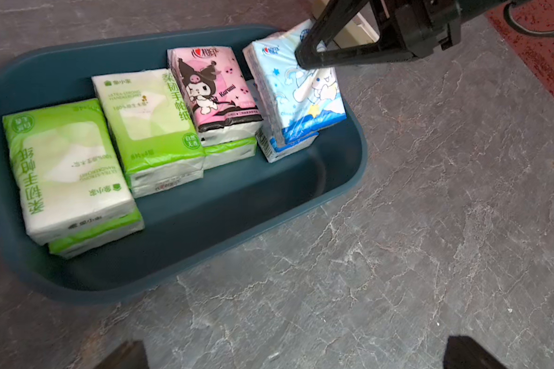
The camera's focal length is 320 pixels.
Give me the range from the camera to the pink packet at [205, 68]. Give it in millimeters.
About 251 millimeters.
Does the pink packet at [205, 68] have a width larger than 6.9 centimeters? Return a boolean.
False
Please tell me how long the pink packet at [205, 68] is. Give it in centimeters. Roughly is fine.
About 8 centimeters.
